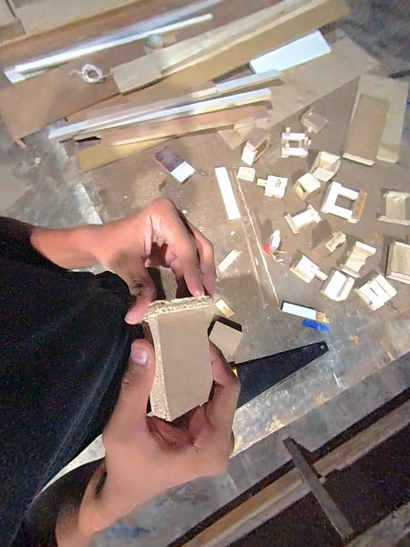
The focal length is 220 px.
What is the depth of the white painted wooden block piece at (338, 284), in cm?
64.8
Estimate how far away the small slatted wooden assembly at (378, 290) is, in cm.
63.4
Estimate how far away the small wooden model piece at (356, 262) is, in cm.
65.6
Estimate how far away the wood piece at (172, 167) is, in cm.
76.8
